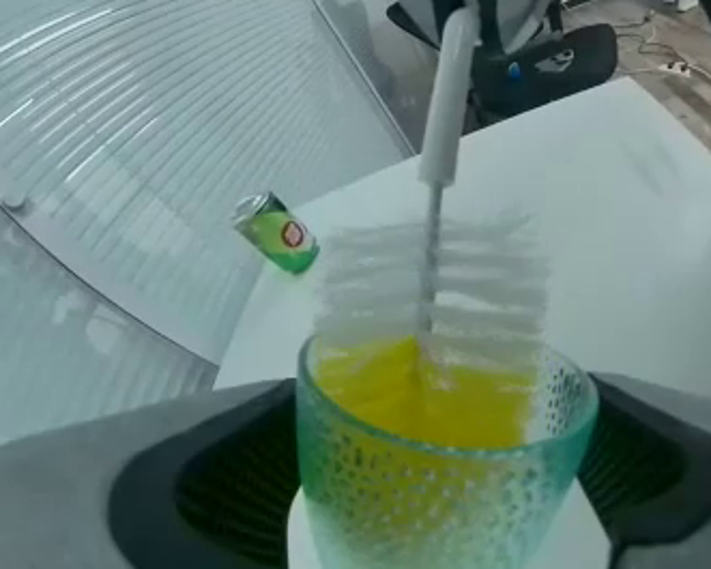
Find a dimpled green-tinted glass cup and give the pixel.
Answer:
(439, 482)

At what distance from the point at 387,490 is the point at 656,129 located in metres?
0.398

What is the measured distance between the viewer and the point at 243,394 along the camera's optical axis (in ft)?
0.259

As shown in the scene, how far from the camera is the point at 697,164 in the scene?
0.576 feet

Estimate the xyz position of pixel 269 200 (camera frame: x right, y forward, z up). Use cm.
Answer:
(-11.1, 41.0, 10.3)

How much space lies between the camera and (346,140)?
3.206 ft

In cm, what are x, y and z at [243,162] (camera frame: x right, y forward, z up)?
(-23.5, 63.8, 23.9)

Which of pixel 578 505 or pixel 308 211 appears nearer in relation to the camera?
pixel 578 505

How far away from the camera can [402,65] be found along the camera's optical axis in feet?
5.328

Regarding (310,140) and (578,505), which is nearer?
(578,505)

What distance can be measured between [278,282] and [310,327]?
0.135m

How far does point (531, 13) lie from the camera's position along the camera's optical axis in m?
0.067

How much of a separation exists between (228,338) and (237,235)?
0.184m

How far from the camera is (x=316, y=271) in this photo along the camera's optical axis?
0.452 meters

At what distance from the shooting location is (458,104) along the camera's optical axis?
7.2cm

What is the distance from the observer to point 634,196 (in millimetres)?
210

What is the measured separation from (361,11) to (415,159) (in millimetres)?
1441

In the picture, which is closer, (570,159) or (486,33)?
(486,33)
